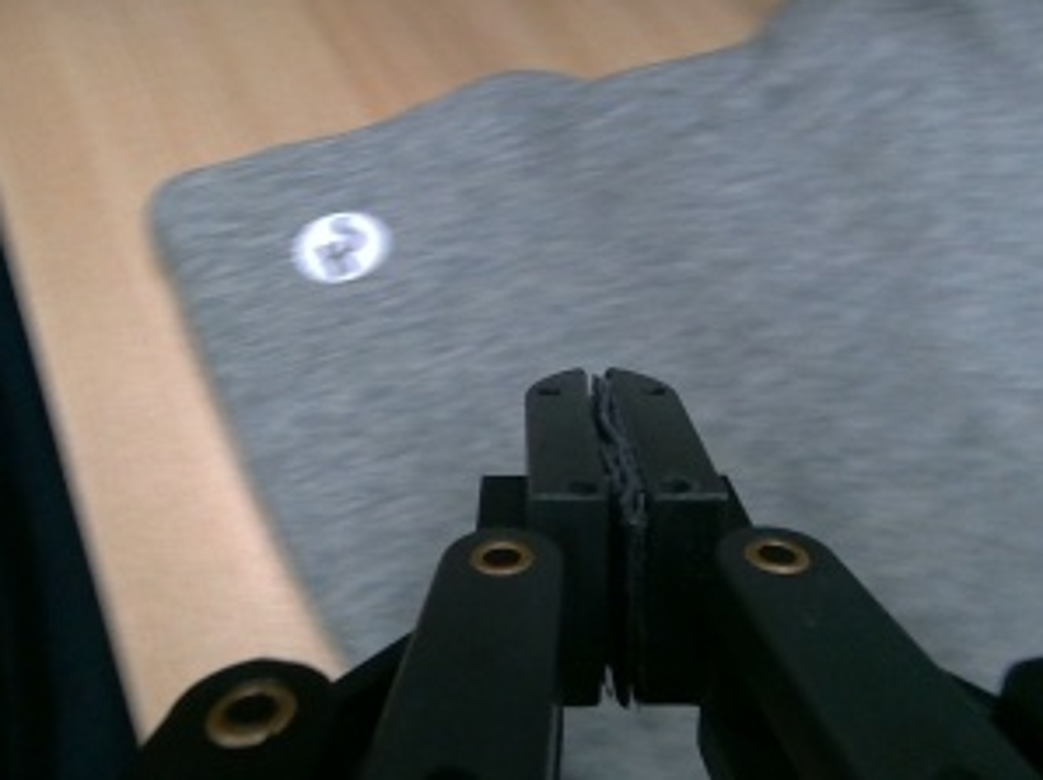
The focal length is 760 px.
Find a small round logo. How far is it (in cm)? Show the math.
Pixel: (337, 246)
Edge pixels: (292, 246), (390, 246)
Apparent span = 390 - 292 = 98 px
Actual span: about 2.0 cm
Depth = focal length * actual span / apparent span = 760 * 2.0 / 98 = 15.5 cm
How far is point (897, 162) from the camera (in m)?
0.155
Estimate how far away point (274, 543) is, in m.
0.129
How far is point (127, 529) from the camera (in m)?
0.131
